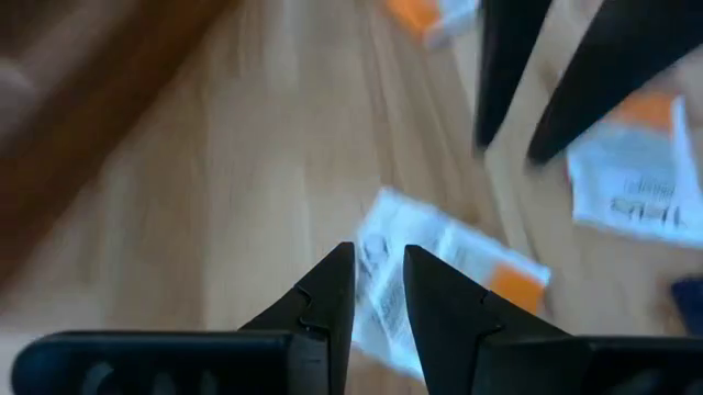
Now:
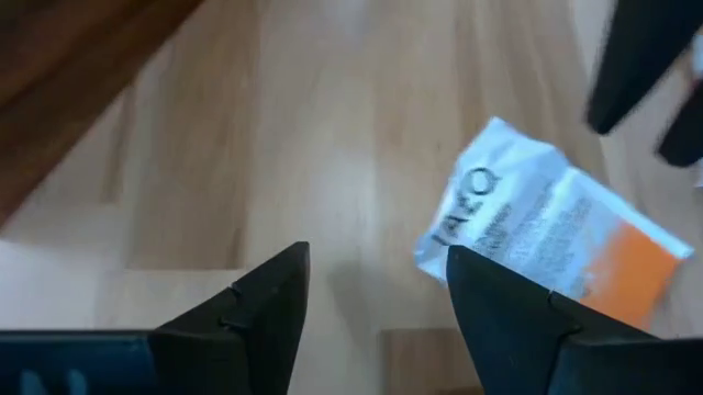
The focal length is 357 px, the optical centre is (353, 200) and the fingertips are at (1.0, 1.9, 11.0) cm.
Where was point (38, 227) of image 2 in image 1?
[23, 310]
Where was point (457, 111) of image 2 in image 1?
[377, 182]
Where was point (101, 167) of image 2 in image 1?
[78, 252]
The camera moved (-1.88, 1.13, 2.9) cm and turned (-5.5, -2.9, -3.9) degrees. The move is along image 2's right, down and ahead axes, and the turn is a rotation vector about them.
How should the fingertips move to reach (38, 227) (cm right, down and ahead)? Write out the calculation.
Same point in image 1: (23, 310)
Lens distortion: small
Without the rotation = (23, 310) rotated by (5.5, 2.9, 3.9) degrees = (56, 249)
Disparity in y = 249 - 227 = 22 px
Pixels from centre = 249 - 200 = 49 px
Depth = (focal length · move down - pixels from centre · move ahead) / disparity = (357 · 1.13 - 49 · 2.9) / 22 = (403.41 - 142.1) / 22 = 261.31 / 22 = 11.9 cm
Right of the camera = (x - centre x) · depth / focal length = (38 - 353) · 11.9 / 357 = -10.5 cm
Down from the camera = (y - centre y) · depth / focal length = (227 - 200) · 11.9 / 357 = 0.9 cm
From the fingertips = (right, down, depth) - fingertips = (-10.5, 0.9, 11.9) - (1.0, 1.9, 11.0) = (-11.5, -1.0, 0.9) cm
Between the fingers? no
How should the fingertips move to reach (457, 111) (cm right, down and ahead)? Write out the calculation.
Same point in image 1: (377, 182)
Lens distortion: small
Without the rotation = (377, 182) rotated by (5.5, 2.9, 3.9) degrees = (398, 150)
Disparity in x = 398 - 457 = -59 px
Pixels from centre = 398 - 353 = 45 px
Depth = (focal length · move right - pixels from centre · move ahead) / disparity = (357 · (-1.88) - 45 · 2.9) / (-59) = (-671.16 - 130.5) / (-59) = -801.66 / (-59) = 13.6 cm
Right of the camera = (x - centre x) · depth / focal length = (457 - 353) · 13.6 / 357 = 4.0 cm
Down from the camera = (y - centre y) · depth / focal length = (111 - 200) · 13.6 / 357 = -3.4 cm
From the fingertips = (right, down, depth) - fingertips = (4.0, -3.4, 13.6) - (1.0, 1.9, 11.0) = (3.0, -5.3, 2.6) cm
Between the fingers? no
